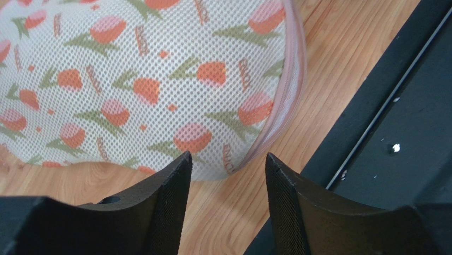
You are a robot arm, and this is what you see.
From the wrist camera view, how far is the bag @ (142, 80) from the fingertips? Give it in inches. Roughly is fine.
about 3 inches
